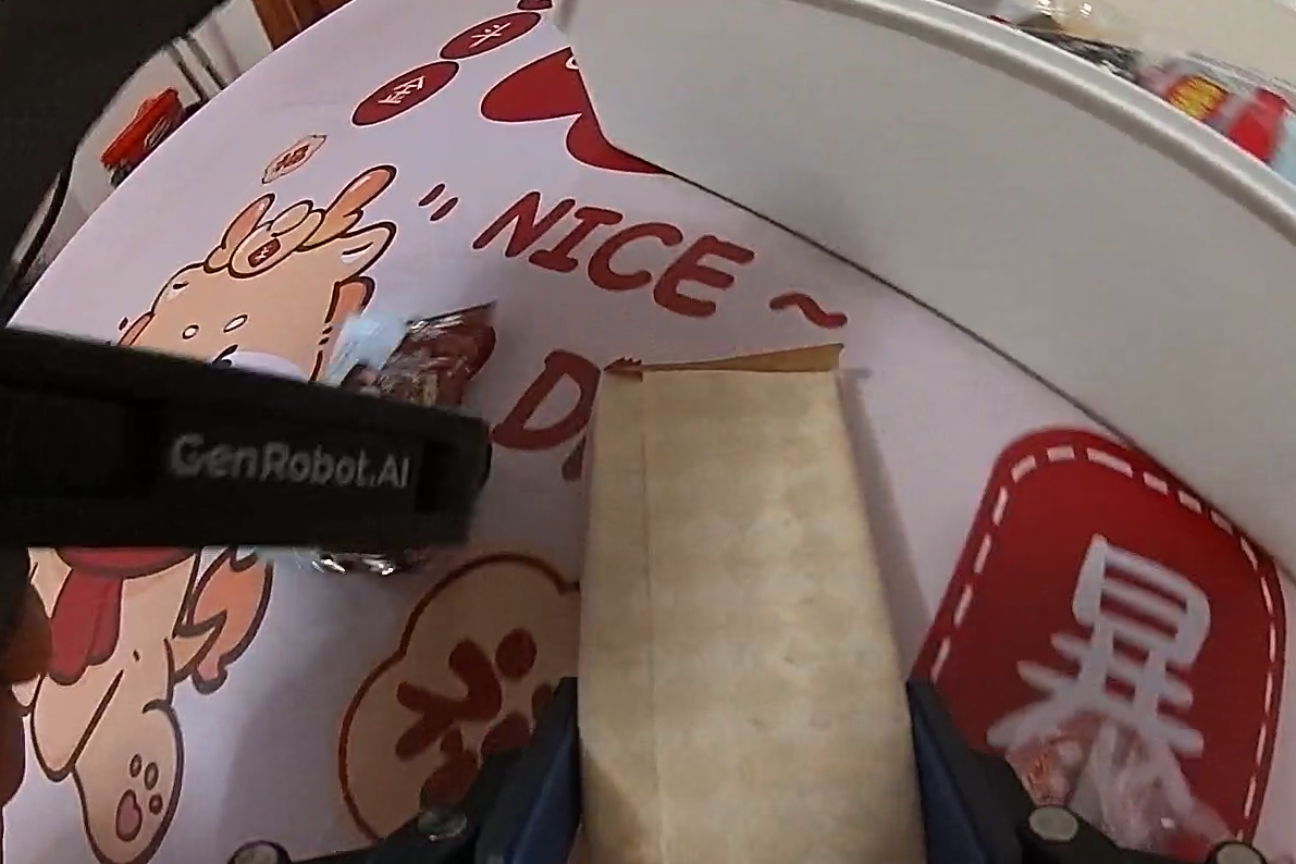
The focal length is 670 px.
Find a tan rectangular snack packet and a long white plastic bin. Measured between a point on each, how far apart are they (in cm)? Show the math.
Tan rectangular snack packet: at (744, 621), depth ≈ 11.0 cm
Long white plastic bin: at (962, 230), depth ≈ 13.3 cm
Difference in the image plane ≈ 9.5 cm
Depth difference = 13.3 - 11.0 = 2.3 cm
Total distance = √(difference in the image plane² + depth difference²) = √(9.5² + 2.3²) = 9.8 cm
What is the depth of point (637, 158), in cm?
20.3
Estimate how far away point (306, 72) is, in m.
0.299
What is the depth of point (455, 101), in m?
0.239
